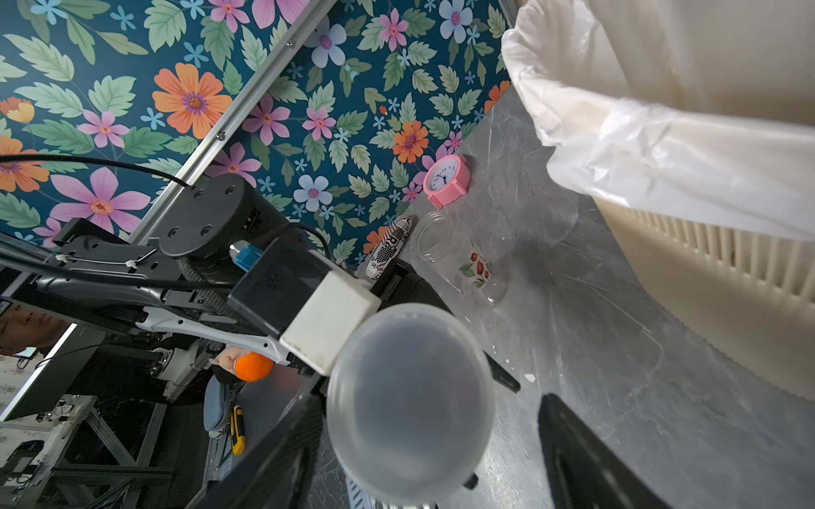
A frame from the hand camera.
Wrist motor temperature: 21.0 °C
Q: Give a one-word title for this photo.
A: Robotics
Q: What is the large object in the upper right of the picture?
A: It is a cream-coloured bin or basket lined with a white plastic bag.
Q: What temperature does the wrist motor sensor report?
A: 21.0 °C
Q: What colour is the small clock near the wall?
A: The small clock is pink.
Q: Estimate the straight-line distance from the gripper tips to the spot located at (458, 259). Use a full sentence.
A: The spot located at (458, 259) lies roughly 11.2 in from the fingertips.
